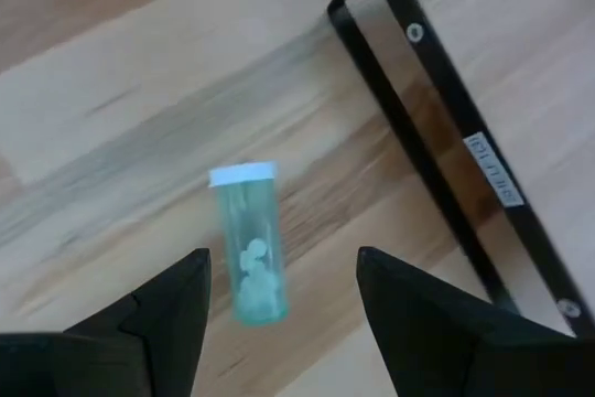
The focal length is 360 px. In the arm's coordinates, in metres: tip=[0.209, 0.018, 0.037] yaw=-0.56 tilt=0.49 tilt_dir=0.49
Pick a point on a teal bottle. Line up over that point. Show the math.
Teal bottle: pixel (253, 248)
Where the gripper would land: (251, 255)
Error right in the picture ≈ 0.001 m
Error up in the picture ≈ 0.003 m
Picture right, in the arm's axes = (cos(yaw), sin(yaw)) = (cos(-0.56), sin(-0.56)) = (0.847, -0.531)
Picture up, in the arm's axes = (-sin(yaw), cos(yaw)) = (0.531, 0.847)
Move = error right × picture right + error up × picture up = 0.001 × (0.847, -0.531) + 0.003 × (0.531, 0.847) = (0.002, 0.002) m
Target = tip + move = (0.209, 0.018) + (0.002, 0.002) = (0.211, 0.020) m
Distance to move = √(0.002² + 0.002²) = 0.003 m
Lined up to begin with (within 0.02 m)? 0.003 < 0.02, so yes
